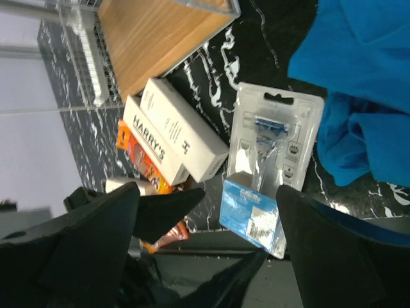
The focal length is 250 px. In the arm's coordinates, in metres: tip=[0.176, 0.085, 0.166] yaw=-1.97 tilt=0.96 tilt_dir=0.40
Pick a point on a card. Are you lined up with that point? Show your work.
Card: at (269, 174)
Spot straight below the gripper: (315, 147)
Gap right in the image ≈ -0.052 m
Gap up in the image ≈ -0.041 m
Image right, in the arm's axes = (cos(yaw), sin(yaw)) = (cos(-1.97), sin(-1.97)) = (-0.389, -0.921)
Image up, in the arm's axes = (-sin(yaw), cos(yaw)) = (0.921, -0.389)
Move = gap right × image right + gap up × image up = -0.052 × (-0.389, -0.921) + (-0.041) × (0.921, -0.389) = (-0.018, 0.064) m
Target = tip + move = (0.176, 0.085) + (-0.018, 0.064) = (0.158, 0.149) m
Length of the move = √((-0.018)² + 0.064²) = 0.066 m
Lined up (within 0.02 m)? 0.066 ≥ 0.02, so no
